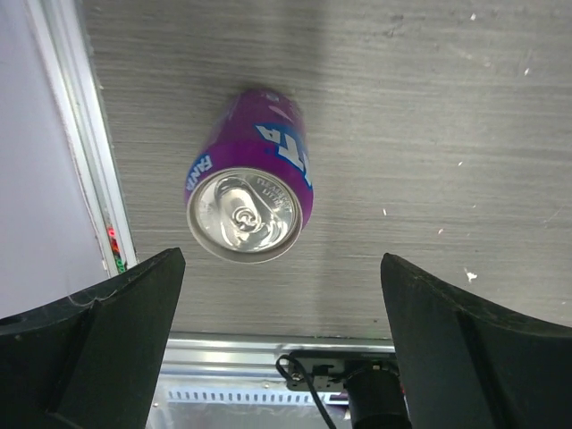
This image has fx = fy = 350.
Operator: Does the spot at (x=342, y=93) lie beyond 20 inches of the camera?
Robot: Nope.
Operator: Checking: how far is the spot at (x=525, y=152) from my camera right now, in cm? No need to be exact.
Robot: ~26 centimetres.
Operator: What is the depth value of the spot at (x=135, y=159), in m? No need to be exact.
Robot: ~0.27 metres.
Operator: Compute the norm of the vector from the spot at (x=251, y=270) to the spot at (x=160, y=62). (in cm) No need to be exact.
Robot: ~19 centimetres.
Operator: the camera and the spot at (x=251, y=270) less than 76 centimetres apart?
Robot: Yep.
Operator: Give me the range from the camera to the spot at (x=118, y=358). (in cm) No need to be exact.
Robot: ~9 centimetres.
